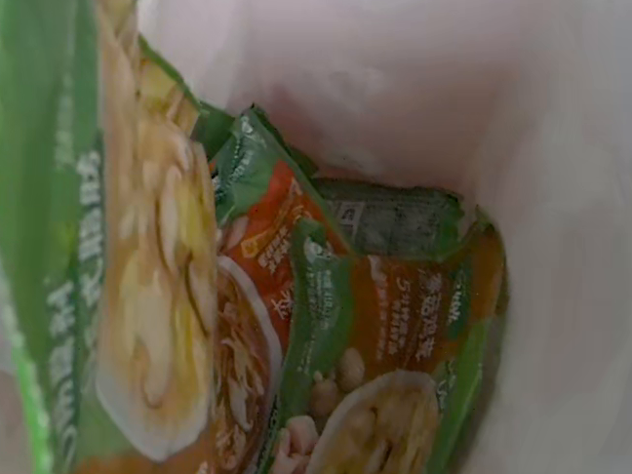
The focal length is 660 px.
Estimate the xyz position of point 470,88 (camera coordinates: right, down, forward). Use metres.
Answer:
(0.054, -0.054, 0.290)

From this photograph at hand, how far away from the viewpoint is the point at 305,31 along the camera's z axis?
0.932 ft

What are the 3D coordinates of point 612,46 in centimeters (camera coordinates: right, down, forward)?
(7.4, -4.8, 21.5)

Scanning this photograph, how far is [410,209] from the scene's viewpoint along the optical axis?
37.5cm

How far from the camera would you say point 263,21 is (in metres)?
0.288

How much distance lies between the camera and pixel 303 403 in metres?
0.296

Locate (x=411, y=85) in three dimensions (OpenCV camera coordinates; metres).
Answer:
(0.034, -0.058, 0.297)

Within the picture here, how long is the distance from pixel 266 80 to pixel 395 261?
0.097m

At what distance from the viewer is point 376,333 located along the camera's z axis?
0.313 metres

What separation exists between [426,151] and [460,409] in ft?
0.379

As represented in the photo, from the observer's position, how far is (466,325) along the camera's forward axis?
1.001 feet

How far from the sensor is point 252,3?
0.278 metres

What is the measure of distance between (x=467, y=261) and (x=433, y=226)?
45mm

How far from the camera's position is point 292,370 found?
0.296m

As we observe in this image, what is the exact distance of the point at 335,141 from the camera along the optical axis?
357mm
